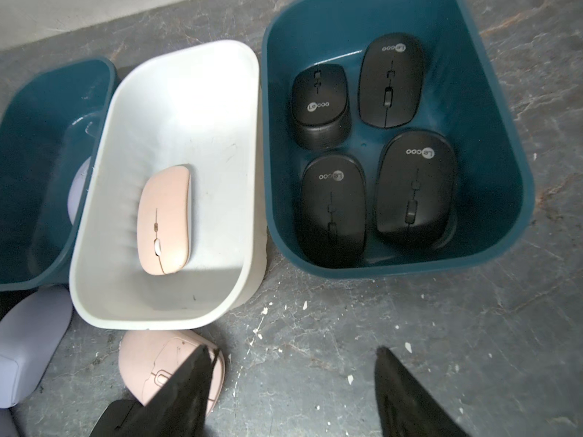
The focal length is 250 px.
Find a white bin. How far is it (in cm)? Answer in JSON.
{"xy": [184, 116], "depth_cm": 29.5}
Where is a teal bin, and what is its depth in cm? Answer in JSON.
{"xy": [326, 28], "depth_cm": 25.1}
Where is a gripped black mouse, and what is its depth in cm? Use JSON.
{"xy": [417, 163], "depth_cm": 19.5}
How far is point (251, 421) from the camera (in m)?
0.201
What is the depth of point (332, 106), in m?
0.227
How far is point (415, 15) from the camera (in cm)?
23.3
